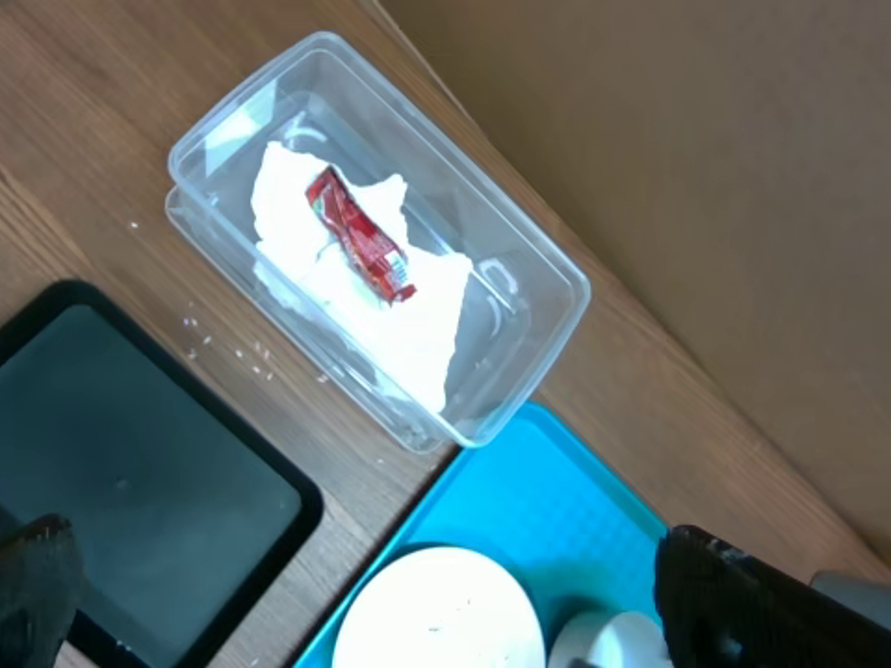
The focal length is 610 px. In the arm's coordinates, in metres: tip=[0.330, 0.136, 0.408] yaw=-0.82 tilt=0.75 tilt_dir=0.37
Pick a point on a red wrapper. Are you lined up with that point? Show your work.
Red wrapper: at (375, 253)
Spot straight below the gripper: (199, 487)
Error right in the picture: about 0.132 m
Error up in the picture: about 0.201 m
Picture right, in the arm's axes = (cos(yaw), sin(yaw)) = (cos(-0.82), sin(-0.82)) = (0.682, -0.731)
Picture up, in the arm's axes = (-sin(yaw), cos(yaw)) = (0.731, 0.682)
Move = error right * picture right + error up * picture up = 0.132 * (0.682, -0.731) + 0.201 * (0.731, 0.682) = (0.237, 0.041) m
New position = tip + move = (0.330, 0.136) + (0.237, 0.041) = (0.567, 0.177) m
Length of the move = sqrt(0.237^2 + 0.041^2) = 0.241 m
Lined up (within 0.02 m)? 0.241 >= 0.02, so no
